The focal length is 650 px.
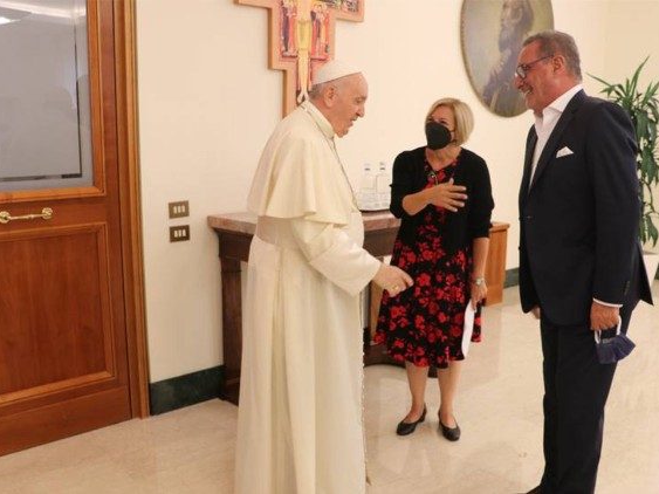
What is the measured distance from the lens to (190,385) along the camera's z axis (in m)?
3.17

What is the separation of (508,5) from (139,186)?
3.22 metres

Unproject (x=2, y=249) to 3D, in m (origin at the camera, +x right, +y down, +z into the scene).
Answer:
(-1.26, 0.01, 2.56)

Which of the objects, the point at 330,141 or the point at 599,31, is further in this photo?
the point at 599,31

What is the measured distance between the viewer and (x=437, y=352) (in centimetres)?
267

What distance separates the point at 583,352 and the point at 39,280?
2077mm

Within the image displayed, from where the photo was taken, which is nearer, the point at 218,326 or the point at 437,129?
the point at 437,129

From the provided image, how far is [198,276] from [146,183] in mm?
517

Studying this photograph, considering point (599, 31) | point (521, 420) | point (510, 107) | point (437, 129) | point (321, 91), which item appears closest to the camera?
point (321, 91)

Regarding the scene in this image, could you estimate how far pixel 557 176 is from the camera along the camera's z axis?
6.15ft

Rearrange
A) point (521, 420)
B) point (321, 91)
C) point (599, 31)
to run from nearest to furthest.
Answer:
1. point (321, 91)
2. point (521, 420)
3. point (599, 31)

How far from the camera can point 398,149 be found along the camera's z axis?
4.11 m

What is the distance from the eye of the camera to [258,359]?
6.81 feet

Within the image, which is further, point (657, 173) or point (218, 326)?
point (657, 173)

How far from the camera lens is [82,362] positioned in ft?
9.33

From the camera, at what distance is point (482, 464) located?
102 inches

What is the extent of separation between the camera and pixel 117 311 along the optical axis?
2898 mm

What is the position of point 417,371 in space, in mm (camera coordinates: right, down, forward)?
(380, 538, 2785)

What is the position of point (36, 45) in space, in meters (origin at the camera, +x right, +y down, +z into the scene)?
(-1.12, -0.77, 2.54)

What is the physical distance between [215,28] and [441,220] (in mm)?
1374

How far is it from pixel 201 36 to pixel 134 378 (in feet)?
5.17

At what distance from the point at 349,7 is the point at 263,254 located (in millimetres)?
2035

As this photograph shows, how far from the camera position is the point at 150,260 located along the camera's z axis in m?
2.94
